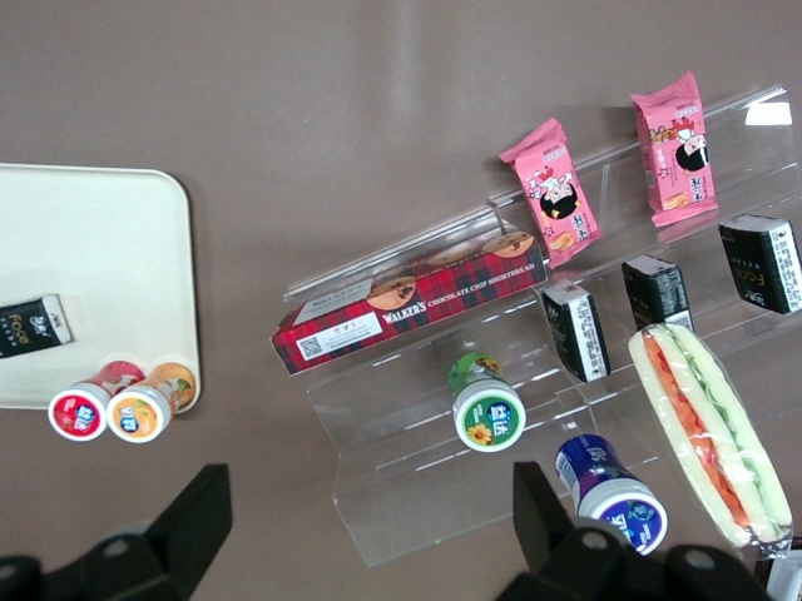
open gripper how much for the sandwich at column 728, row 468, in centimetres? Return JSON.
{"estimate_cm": 5}
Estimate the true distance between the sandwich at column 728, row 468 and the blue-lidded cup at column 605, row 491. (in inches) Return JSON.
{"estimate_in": 3}
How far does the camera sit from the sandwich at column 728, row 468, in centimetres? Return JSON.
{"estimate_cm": 31}
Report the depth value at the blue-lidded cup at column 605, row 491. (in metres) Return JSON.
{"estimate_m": 0.32}
